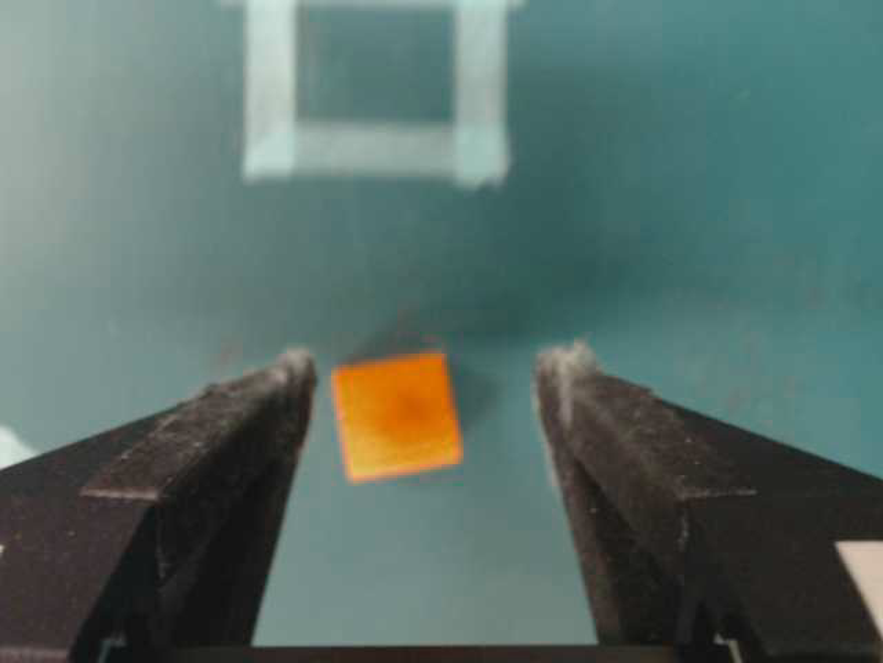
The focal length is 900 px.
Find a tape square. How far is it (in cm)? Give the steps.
Location: (373, 90)
Edges: (244, 93), (505, 93)
Apparent span = 505 − 244 = 261 px
True span ≈ 6.8 cm
Depth = focal length × true span / apparent span = 900 × 6.8 / 261 = 23.4 cm
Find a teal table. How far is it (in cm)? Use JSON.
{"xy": [690, 166], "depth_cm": 23.8}
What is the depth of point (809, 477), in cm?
9.2
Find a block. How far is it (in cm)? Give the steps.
Location: (398, 413)
Edges: (386, 359), (407, 475)
Apparent span = √((407 − 386)² + (475 − 359)²) = 118 px
True span ≈ 2.7 cm
Depth = focal length × true span / apparent span = 900 × 2.7 / 118 = 20.6 cm
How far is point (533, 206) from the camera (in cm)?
23.4
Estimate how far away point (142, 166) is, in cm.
22.7
